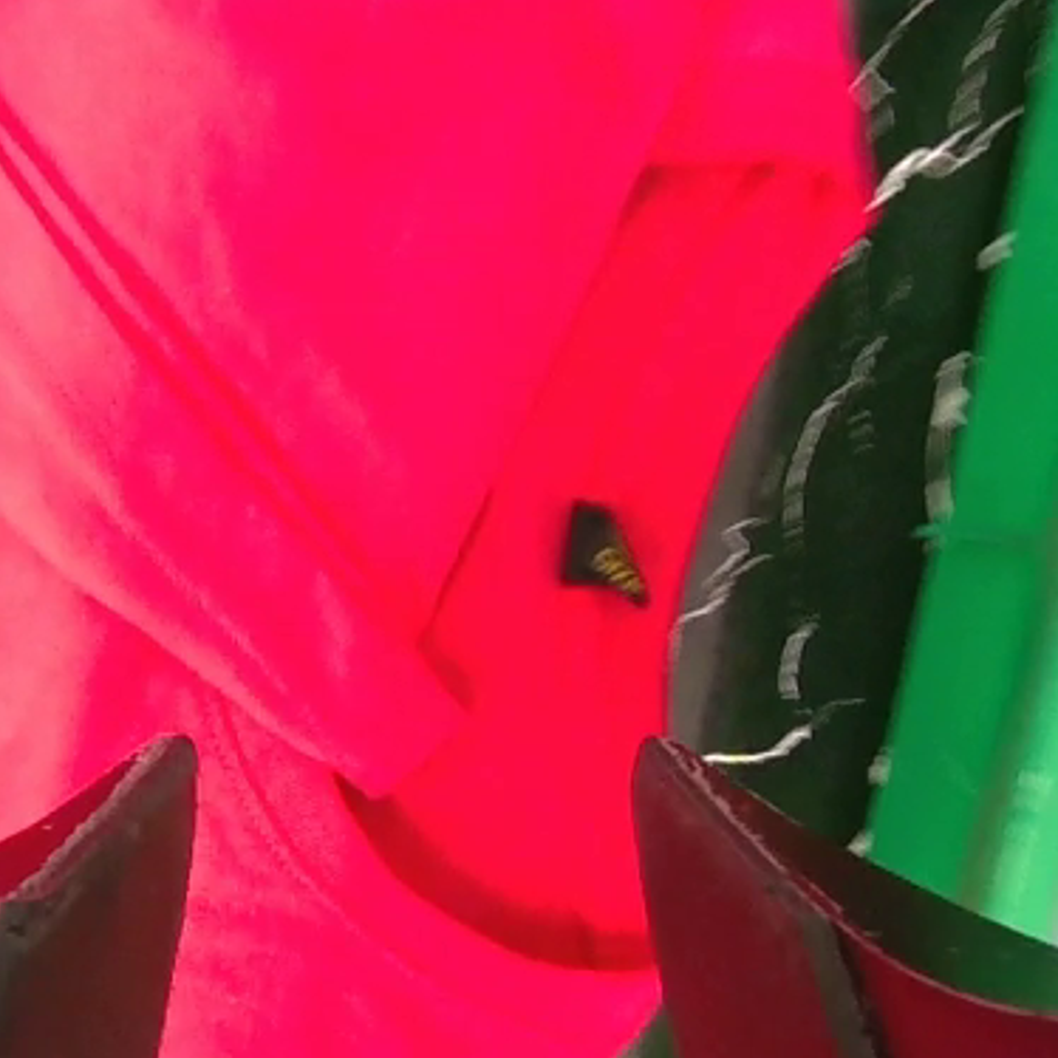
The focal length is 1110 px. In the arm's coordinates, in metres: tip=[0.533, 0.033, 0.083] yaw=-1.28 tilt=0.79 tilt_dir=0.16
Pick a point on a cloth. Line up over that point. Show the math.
Cloth: pixel (69, 346)
Going straight down, the gripper lands at: (374, 696)
Offset right in the picture ≈ -0.052 m
Offset up in the picture ≈ 0.063 m
Picture right, in the arm's axes = (cos(yaw), sin(yaw)) = (cos(-1.28), sin(-1.28)) = (0.287, -0.958)
Picture up, in the arm's axes = (-sin(yaw), cos(yaw)) = (0.958, 0.287)
Move = offset right * picture right + offset up * picture up = -0.052 * (0.287, -0.958) + 0.063 * (0.958, 0.287) = (0.045, 0.068) m
Target = tip + move = (0.533, 0.033) + (0.045, 0.068) = (0.578, 0.101) m
Length of the move = sqrt(0.045^2 + 0.068^2) = 0.082 m
Already lined up (within 0.02 m)? 0.082 >= 0.02, so no
